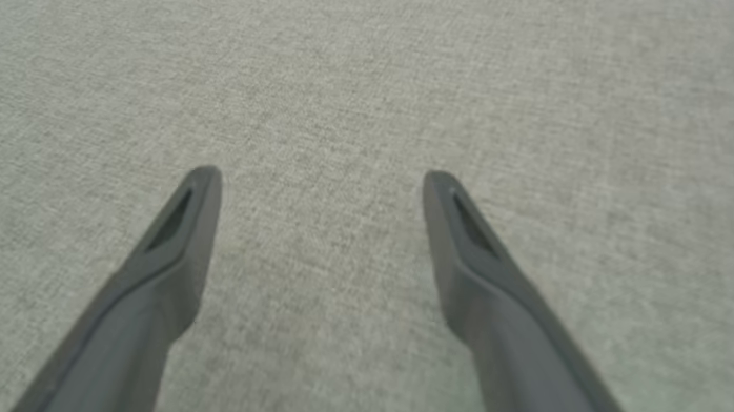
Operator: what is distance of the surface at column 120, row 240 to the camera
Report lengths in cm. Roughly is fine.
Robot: 13 centimetres
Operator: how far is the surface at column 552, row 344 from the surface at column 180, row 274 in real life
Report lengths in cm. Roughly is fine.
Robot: 6 centimetres
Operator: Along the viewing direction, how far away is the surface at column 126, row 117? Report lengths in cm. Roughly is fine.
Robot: 16 centimetres
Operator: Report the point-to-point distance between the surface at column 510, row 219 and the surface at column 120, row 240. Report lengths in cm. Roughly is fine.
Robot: 10 centimetres
